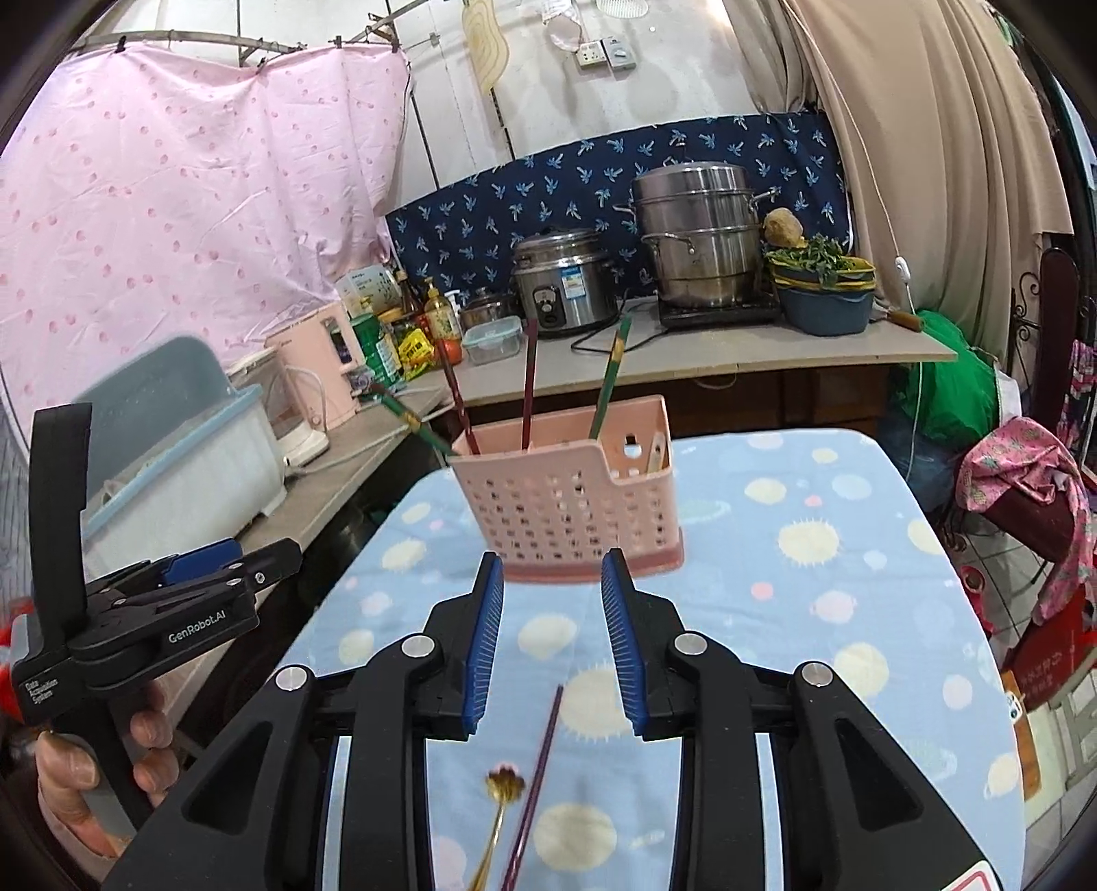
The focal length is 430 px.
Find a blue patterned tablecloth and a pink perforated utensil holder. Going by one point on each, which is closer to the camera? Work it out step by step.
Blue patterned tablecloth: at (788, 583), depth ≈ 31.3 cm
Pink perforated utensil holder: at (572, 499), depth ≈ 34.6 cm
Comparison: 31.3 < 34.6
Closer: blue patterned tablecloth
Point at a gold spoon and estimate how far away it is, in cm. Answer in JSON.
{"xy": [504, 787], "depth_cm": 22.4}
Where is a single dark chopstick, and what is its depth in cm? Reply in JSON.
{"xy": [541, 761], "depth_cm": 24.4}
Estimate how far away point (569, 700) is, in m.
0.284
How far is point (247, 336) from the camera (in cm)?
74.6
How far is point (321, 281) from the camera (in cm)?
101.8
